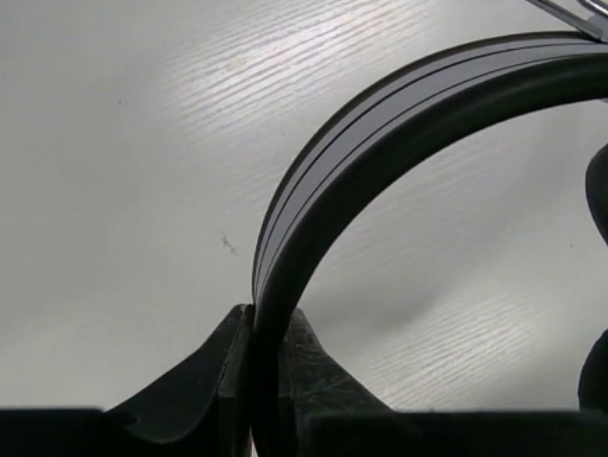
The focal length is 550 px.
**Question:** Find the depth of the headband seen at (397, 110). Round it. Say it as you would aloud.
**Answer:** eleven centimetres

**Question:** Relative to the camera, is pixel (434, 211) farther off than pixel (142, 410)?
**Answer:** yes

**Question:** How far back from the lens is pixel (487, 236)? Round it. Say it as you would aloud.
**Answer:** thirty-four centimetres

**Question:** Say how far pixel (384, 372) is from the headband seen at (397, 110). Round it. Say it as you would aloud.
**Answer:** twenty-four centimetres

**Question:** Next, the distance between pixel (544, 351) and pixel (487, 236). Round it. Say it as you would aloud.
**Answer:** eight centimetres

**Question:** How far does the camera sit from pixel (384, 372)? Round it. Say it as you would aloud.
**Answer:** thirty-three centimetres

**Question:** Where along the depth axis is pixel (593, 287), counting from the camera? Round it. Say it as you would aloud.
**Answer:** thirty-five centimetres

